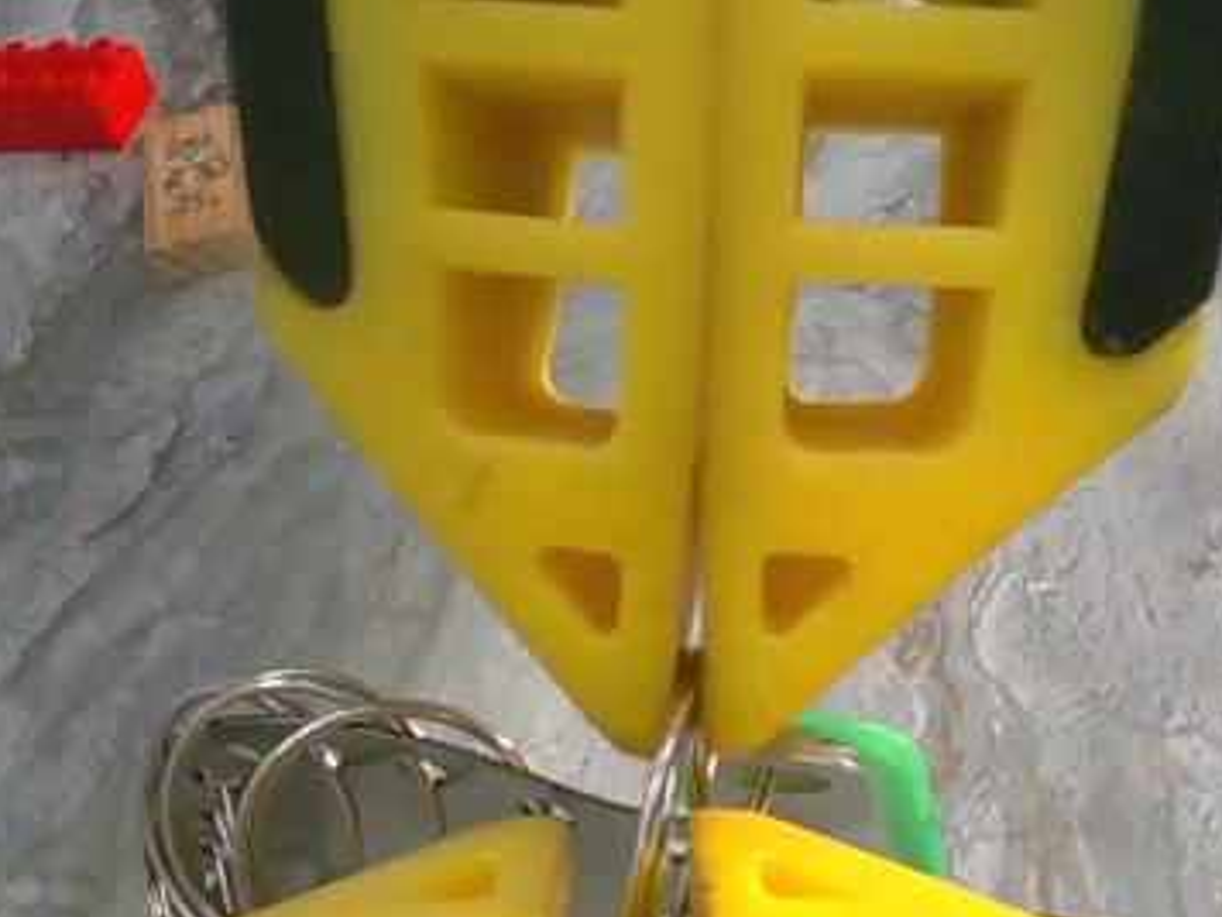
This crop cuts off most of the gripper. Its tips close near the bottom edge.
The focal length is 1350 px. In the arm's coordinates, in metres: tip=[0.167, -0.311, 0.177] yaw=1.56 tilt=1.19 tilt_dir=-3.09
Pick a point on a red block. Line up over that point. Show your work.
Red block: at (22, 97)
Going straight down, the gripper lands at: (619, 890)
Gap right in the picture ≈ -0.212 m
Gap up in the picture ≈ 0.319 m
Picture right, in the arm's axes = (cos(yaw), sin(yaw)) = (cos(1.56), sin(1.56)) = (0.011, 1.000)
Picture up, in the arm's axes = (-sin(yaw), cos(yaw)) = (-1.000, 0.011)
Move = gap right × picture right + gap up × picture up = -0.212 × (0.011, 1.000) + 0.319 × (-1.000, 0.011) = (-0.321, -0.208) m
Target = tip + move = (0.167, -0.311) + (-0.321, -0.208) = (-0.154, -0.519) m
Length of the move = √((-0.321)² + (-0.208)²) = 0.382 m
Already lined up (within 0.02 m)? 0.382 ≥ 0.02, so no
